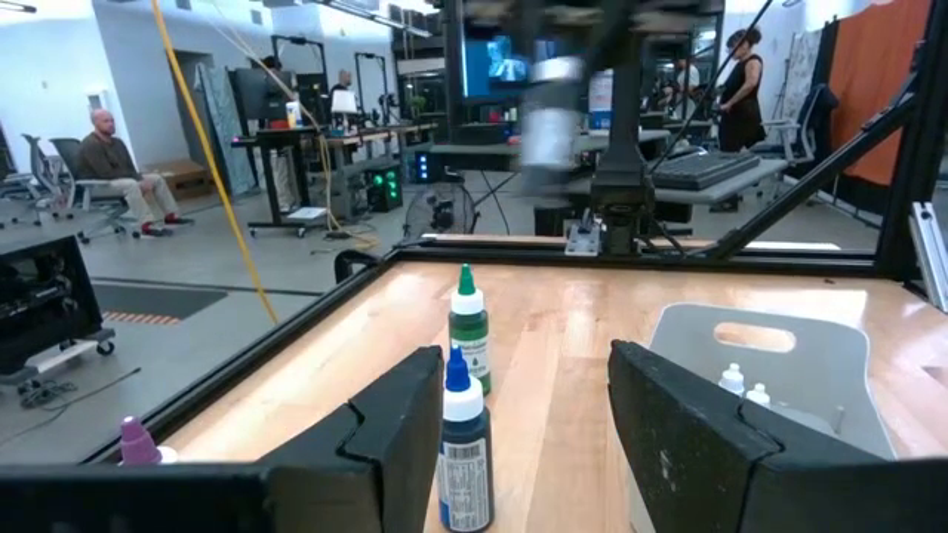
Operator: Suppose the photo is turned upside down. Does the green bottle at (467, 326) end up nearer the top than the blue bottle at (465, 443)?
Robot: no
Operator: Which vertical line of a 3x3 composition grid lies farther from the pink cap at (137, 441): left or right?
Robot: right
Operator: If this photo were placed immediately to the right of another photo, would the pink cap at (137, 441) be closer to the join than to this photo's outer edge?
Robot: yes
Operator: If depth is the z coordinate along the optical axis, pointing away from the lens, is the depth of the green bottle at (467, 326) lower than that of the pink cap at (137, 441)?
Robot: no
Operator: If the screen darkens row by row starting at the bottom, which of the blue bottle at (465, 443) or the green bottle at (467, 326) goes dark first?
Robot: the blue bottle
